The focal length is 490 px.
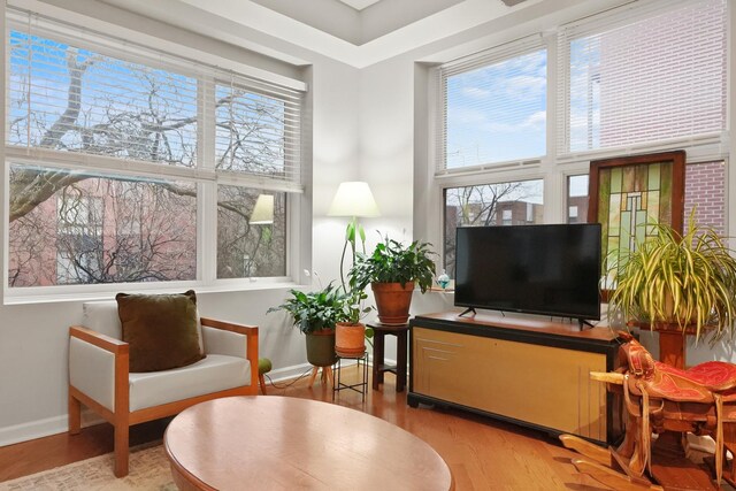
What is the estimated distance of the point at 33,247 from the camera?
295 centimetres

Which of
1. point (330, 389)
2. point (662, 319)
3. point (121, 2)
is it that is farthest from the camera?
point (330, 389)

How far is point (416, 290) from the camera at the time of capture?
4.18 m

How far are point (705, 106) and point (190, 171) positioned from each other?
10.9 ft

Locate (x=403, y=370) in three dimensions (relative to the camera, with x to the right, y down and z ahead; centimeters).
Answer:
(26, 93, 367)

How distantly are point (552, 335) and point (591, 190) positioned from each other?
1.08 metres

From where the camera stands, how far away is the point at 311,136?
4.21 m

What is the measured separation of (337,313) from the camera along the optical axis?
3.67 metres

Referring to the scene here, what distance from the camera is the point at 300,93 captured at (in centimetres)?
426

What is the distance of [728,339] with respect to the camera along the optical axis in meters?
2.65

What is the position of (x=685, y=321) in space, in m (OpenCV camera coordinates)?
(1.56, 0.37, 2.41)

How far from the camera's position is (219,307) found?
11.7ft

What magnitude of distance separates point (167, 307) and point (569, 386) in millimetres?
2338

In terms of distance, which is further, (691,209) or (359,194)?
(359,194)

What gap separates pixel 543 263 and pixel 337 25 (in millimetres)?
2499

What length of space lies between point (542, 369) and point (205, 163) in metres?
2.70

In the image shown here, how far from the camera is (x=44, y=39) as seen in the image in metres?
2.94

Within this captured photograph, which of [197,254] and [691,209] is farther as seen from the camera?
[197,254]

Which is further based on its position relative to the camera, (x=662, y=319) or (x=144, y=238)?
(x=144, y=238)

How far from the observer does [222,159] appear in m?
3.77

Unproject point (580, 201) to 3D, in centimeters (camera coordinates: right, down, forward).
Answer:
(146, -30, 338)

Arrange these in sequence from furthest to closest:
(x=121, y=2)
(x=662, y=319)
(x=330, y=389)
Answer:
(x=330, y=389)
(x=121, y=2)
(x=662, y=319)

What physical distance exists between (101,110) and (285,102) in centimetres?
150
